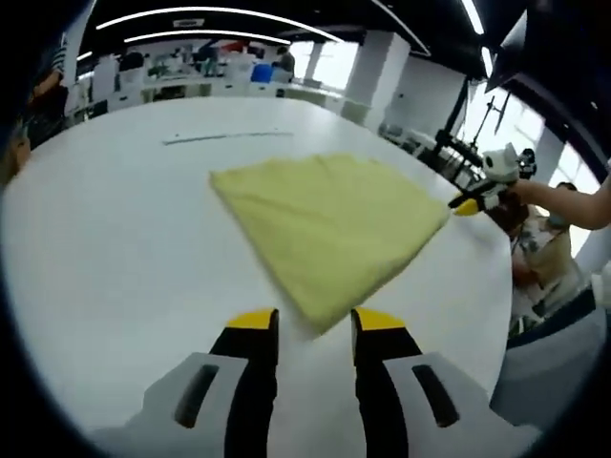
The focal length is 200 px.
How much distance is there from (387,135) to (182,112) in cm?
319.2

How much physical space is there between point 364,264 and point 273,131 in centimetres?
37.7

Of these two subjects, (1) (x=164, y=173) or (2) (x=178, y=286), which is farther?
(1) (x=164, y=173)

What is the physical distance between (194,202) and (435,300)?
0.274 meters

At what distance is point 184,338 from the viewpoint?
0.095 metres

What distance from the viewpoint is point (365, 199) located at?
27.4 centimetres

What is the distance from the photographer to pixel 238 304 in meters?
0.127

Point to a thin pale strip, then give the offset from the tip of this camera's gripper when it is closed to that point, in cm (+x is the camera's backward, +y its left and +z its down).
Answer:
[224, 136], offset (-21.8, 17.3, -22.2)

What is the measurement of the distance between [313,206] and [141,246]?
0.185m

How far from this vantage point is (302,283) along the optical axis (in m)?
0.150

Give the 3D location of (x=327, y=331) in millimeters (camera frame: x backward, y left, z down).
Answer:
(-128, -9, 75)

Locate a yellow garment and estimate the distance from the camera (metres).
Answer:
[329, 215], 0.224 metres

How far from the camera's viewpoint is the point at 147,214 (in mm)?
157

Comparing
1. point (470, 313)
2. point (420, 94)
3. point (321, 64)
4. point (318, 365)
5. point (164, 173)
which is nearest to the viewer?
point (318, 365)

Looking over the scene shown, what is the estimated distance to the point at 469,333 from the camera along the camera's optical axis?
5.71 inches

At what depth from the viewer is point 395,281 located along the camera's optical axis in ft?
0.585

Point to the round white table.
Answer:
(105,248)

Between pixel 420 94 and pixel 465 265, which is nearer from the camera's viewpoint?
pixel 465 265

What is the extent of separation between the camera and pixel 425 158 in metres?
1.809

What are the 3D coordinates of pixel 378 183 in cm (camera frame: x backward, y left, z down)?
(-32.9, -10.9, -7.0)
